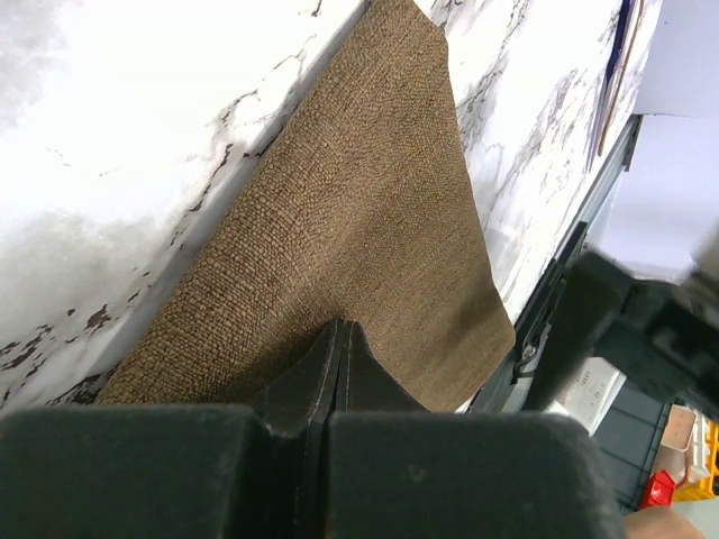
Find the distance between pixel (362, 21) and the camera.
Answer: Looks like 4.3 inches.
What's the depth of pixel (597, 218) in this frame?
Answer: Close to 25.0 inches.
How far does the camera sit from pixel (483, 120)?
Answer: I'd estimate 7.9 inches.
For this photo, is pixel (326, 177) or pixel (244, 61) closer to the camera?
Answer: Going with pixel (244, 61).
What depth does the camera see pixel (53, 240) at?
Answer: That's 2.9 inches.
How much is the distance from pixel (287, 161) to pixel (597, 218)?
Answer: Around 25.4 inches.
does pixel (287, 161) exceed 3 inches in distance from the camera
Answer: yes
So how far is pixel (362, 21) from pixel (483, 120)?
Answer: Straight line: 4.2 inches.
